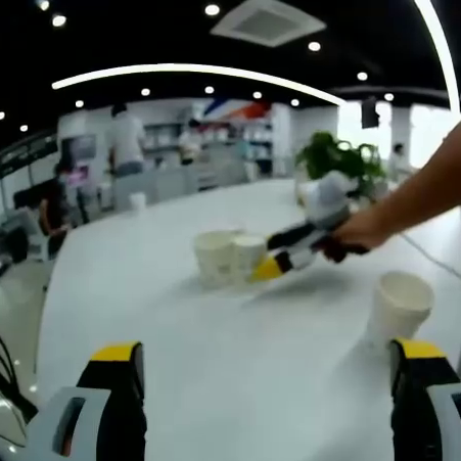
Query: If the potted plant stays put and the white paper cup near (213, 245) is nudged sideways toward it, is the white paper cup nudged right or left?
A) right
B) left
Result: A)
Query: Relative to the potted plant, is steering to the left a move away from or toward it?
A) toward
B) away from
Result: B)
